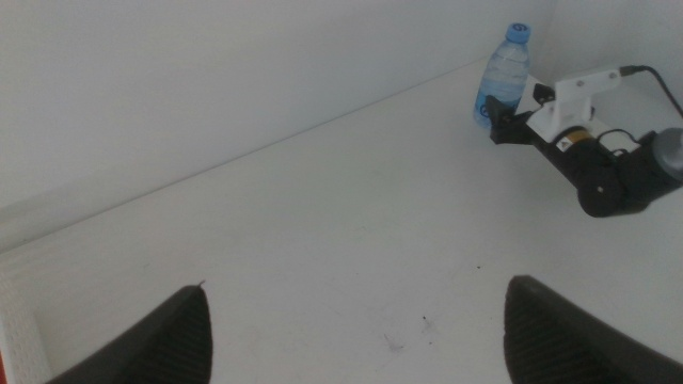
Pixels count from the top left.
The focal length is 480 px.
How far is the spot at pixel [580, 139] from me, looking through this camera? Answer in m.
0.579 meters

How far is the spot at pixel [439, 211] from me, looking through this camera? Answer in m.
0.652 meters

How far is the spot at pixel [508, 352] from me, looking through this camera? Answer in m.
0.116 meters

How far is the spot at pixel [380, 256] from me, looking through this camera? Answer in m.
0.604 meters

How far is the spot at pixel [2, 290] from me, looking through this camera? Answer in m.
0.466 meters

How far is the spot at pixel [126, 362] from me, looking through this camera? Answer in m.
0.081 meters

